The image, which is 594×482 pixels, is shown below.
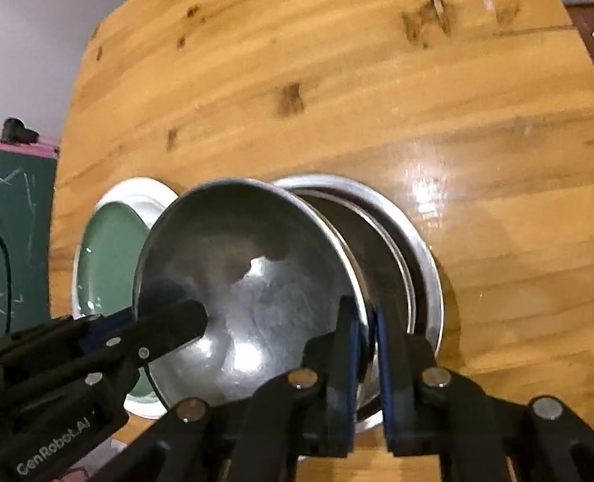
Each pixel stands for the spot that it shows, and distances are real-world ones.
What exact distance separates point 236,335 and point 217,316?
13 mm

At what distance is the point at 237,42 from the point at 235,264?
10.61 inches

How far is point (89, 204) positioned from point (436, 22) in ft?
1.421

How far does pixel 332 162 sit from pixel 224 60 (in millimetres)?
174

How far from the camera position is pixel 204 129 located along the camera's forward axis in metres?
0.325

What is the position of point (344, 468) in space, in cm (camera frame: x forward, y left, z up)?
(22.6, -2.7, -16.7)

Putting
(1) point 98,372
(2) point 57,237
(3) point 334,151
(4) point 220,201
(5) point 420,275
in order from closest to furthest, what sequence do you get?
(1) point 98,372 < (4) point 220,201 < (5) point 420,275 < (3) point 334,151 < (2) point 57,237

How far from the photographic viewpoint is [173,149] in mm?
341

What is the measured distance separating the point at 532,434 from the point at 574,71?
0.820 ft

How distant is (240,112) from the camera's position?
30.7 centimetres

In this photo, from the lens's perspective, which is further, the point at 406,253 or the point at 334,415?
the point at 406,253

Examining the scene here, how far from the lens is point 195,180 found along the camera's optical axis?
319 millimetres

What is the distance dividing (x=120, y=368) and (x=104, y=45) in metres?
0.581

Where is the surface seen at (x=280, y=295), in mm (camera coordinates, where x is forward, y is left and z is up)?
(151, 7, -23)

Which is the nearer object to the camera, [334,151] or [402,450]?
[402,450]

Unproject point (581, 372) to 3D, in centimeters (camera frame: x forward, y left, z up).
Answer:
(16.3, -17.0, -8.8)

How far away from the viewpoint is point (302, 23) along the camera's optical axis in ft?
0.958

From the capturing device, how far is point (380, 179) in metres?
0.240

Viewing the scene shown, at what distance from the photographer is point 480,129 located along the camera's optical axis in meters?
0.211

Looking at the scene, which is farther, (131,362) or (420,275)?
(420,275)

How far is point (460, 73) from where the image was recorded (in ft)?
0.724

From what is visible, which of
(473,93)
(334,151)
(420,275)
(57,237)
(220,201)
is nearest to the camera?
(220,201)

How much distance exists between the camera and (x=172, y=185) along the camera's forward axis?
33.4cm
